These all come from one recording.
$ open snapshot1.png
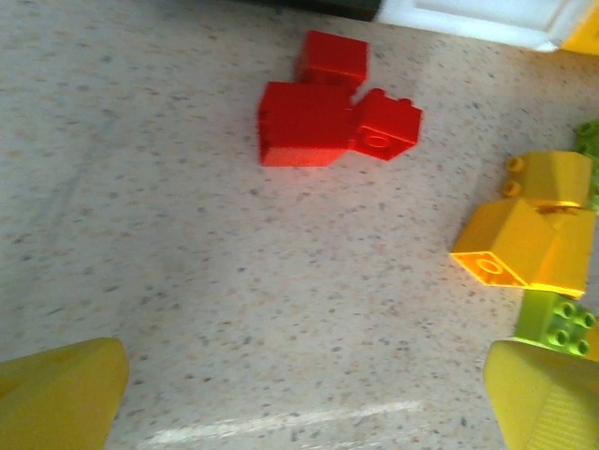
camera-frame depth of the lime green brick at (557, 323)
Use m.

roughly 0.207 m

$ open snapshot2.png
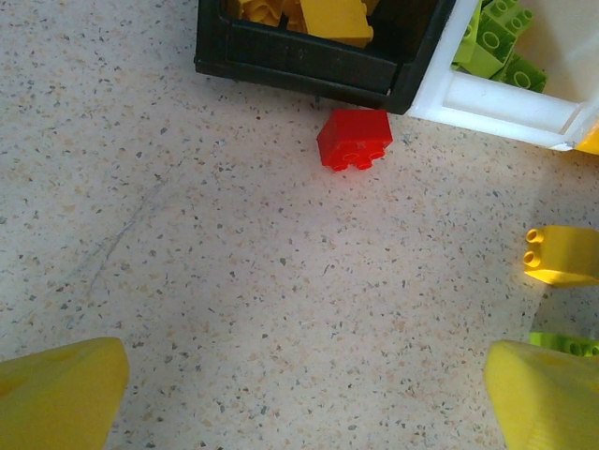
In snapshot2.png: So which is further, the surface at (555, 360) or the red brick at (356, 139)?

the red brick at (356, 139)

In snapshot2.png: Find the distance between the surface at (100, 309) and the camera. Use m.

roughly 0.171 m

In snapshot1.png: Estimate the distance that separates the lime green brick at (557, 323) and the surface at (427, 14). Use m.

roughly 0.187 m

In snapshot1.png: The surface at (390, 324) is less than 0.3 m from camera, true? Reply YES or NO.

YES

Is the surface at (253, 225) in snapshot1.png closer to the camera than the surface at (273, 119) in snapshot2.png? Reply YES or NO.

YES

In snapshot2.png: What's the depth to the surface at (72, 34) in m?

roughly 0.199 m

